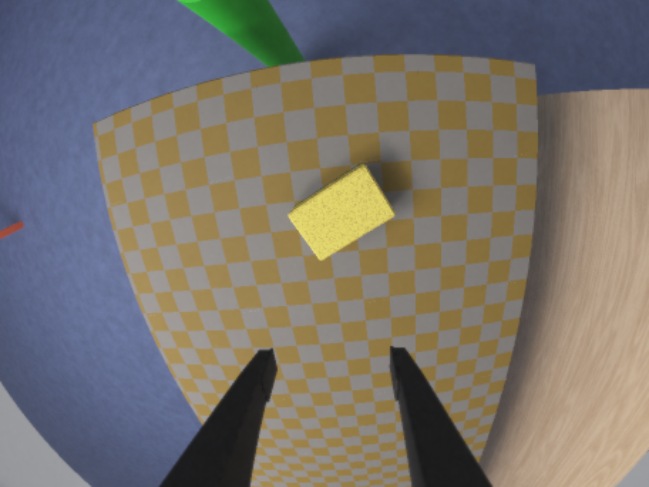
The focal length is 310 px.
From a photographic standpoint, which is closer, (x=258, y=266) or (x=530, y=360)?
(x=258, y=266)

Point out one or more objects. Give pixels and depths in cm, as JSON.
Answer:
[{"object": "sponge", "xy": [342, 211], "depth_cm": 31.3}]

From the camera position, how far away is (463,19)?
0.832 m

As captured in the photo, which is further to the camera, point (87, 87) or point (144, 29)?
point (87, 87)

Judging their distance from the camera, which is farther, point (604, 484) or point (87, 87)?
point (87, 87)

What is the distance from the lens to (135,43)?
0.928 metres

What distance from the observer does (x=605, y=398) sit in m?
0.391

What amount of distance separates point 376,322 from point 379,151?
220 millimetres

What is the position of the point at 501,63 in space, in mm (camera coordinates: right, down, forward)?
(195, -212, 271)

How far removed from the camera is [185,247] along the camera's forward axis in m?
0.378

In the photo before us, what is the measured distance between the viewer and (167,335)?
0.434 meters

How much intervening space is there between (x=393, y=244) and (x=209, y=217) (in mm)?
225

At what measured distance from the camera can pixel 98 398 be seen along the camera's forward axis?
1.709 m

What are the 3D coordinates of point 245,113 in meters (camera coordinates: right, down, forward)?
(-0.091, -0.144, 0.317)

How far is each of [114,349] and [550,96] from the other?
2254 millimetres

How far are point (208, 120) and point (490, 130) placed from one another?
0.323m

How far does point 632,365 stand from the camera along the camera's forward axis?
32.9 cm

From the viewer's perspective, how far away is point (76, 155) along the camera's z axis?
1.103 m
